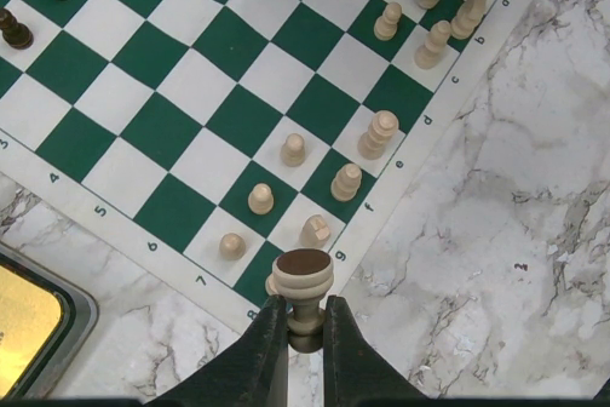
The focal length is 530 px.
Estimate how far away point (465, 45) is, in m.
0.368
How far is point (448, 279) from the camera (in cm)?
34.1
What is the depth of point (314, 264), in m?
0.136
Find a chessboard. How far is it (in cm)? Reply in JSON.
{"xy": [206, 53], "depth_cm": 34.2}
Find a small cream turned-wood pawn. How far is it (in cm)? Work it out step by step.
Location: (430, 52)
Edge pixels: (420, 67), (449, 24)
Apparent size = sqrt((449 - 420)**2 + (67 - 24)**2) = 52 px
True size ~ 3.4 cm
Distance from the camera = focal length * true size / apparent size = 530 * 3.4 / 52 = 34.7 cm
